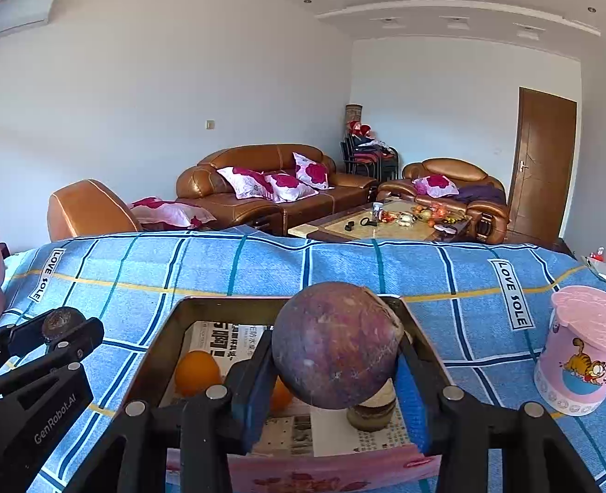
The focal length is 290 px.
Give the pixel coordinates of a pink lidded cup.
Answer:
(590, 355)

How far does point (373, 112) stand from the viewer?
400.5 cm

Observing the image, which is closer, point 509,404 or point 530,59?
point 509,404

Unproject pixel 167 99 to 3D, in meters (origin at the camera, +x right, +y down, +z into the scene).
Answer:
(-1.220, -1.297, 2.069)

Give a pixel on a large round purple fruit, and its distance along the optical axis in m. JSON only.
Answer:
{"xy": [336, 346], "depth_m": 0.089}

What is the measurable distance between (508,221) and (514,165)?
4.087 ft

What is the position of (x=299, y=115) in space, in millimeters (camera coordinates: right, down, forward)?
(-75, -1685, 3406)

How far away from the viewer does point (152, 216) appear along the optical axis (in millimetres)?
1294

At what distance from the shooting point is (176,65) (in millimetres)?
2009

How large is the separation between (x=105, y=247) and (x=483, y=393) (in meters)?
0.47

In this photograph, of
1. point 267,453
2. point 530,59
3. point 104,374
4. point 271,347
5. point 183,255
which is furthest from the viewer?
point 530,59

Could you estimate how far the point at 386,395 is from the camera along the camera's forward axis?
156 mm

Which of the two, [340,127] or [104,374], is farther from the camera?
[340,127]

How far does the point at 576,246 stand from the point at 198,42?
4793mm

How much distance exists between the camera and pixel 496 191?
2.73m

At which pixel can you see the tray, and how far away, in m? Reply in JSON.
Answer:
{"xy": [153, 352], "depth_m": 0.176}

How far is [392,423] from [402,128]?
4345 mm

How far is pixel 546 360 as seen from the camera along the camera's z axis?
16.0cm

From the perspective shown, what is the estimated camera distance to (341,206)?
9.188 ft

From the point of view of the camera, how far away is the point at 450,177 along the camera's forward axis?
3.19 m
